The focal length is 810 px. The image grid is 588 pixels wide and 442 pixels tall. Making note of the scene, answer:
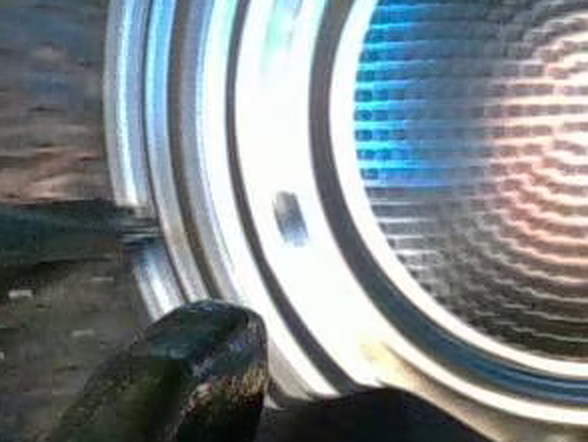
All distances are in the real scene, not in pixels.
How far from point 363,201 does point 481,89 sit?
4.13 inches

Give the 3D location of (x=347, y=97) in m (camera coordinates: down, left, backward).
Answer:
(-0.080, -0.036, -0.522)

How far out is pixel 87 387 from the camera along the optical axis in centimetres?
7.2

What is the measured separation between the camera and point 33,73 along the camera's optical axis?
0.50 metres

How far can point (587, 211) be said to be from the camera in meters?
0.46

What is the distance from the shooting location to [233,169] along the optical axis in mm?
528

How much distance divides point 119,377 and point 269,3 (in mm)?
470

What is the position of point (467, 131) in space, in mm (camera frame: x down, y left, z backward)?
(-56, -108, -492)

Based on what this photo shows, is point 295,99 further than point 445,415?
Yes

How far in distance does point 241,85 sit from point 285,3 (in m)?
0.06

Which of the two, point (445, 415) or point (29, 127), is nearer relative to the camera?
point (445, 415)

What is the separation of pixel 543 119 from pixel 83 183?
0.29 metres

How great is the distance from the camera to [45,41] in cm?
49.8

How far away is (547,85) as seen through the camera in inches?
18.21

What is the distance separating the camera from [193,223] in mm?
521

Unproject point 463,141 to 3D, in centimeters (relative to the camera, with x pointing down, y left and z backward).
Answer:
(-5.0, -10.6, -49.4)

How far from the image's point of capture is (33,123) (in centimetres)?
50.6

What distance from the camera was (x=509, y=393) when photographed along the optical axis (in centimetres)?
43.5

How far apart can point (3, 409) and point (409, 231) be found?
25.8 centimetres

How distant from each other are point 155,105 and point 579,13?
0.26 meters
